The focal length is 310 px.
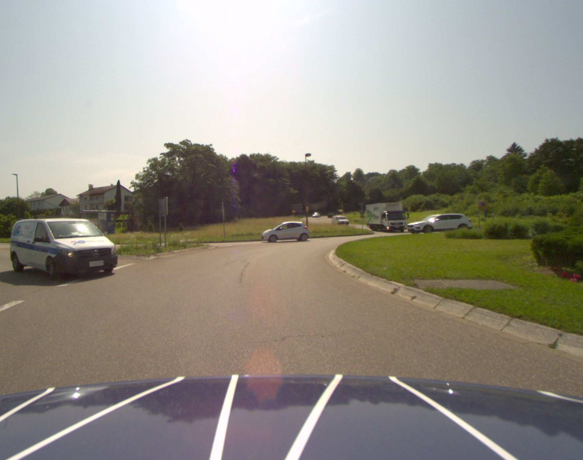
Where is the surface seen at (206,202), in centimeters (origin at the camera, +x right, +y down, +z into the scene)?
(-2113, -667, 7205)

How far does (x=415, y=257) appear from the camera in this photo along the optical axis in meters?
11.0

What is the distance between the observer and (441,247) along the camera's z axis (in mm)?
13632

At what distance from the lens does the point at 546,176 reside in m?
88.4

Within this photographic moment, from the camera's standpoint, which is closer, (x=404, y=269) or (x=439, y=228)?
(x=404, y=269)

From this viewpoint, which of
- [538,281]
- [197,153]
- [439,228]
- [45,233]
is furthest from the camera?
[197,153]

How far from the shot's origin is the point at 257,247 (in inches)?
762

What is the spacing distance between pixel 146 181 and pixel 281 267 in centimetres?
6337

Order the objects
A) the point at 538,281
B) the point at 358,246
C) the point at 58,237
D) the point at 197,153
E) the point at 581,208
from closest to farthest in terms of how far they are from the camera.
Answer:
1. the point at 538,281
2. the point at 58,237
3. the point at 358,246
4. the point at 581,208
5. the point at 197,153

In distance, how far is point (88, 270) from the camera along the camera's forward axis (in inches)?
318

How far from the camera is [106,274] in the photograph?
9.16 m

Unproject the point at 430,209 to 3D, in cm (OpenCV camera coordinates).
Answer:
(3397, -541, 8571)

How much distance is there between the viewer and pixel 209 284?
7.83 meters

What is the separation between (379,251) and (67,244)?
11245mm

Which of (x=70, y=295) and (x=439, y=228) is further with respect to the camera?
(x=439, y=228)

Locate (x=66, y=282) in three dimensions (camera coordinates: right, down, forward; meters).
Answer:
(-6.84, 1.61, 8.26)

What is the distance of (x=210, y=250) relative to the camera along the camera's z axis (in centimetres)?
1789

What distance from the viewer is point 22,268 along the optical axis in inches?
349

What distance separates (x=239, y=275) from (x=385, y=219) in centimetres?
3154

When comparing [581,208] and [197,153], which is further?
[197,153]

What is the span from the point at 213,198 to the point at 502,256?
204ft

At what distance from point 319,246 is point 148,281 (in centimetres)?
1143

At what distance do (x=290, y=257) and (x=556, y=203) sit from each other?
183 feet
